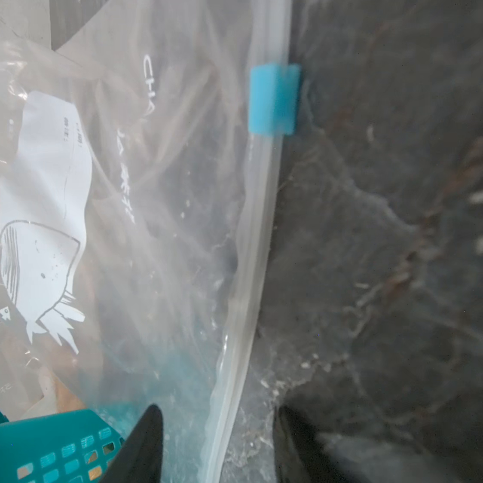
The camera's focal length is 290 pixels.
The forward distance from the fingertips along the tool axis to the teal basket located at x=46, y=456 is 2.4 inches.
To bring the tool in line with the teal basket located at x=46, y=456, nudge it left.
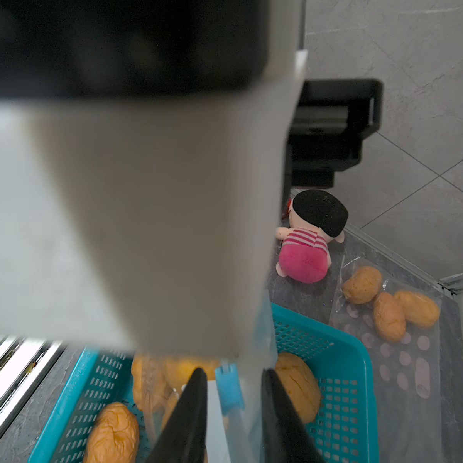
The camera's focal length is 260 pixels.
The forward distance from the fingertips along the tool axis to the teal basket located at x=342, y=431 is 5.4 inches.
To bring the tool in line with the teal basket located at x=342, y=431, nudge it right.
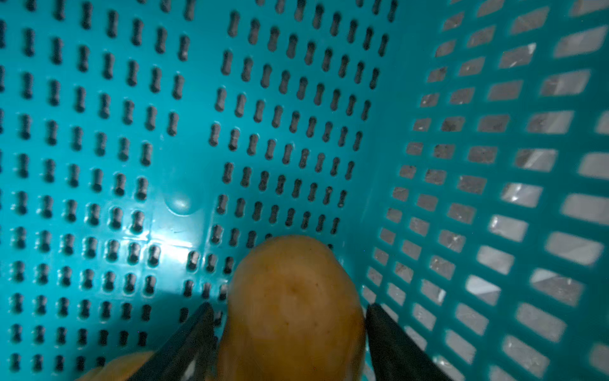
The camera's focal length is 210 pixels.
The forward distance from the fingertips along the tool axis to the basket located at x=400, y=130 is 1.9 inches.
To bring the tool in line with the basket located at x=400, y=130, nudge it right.
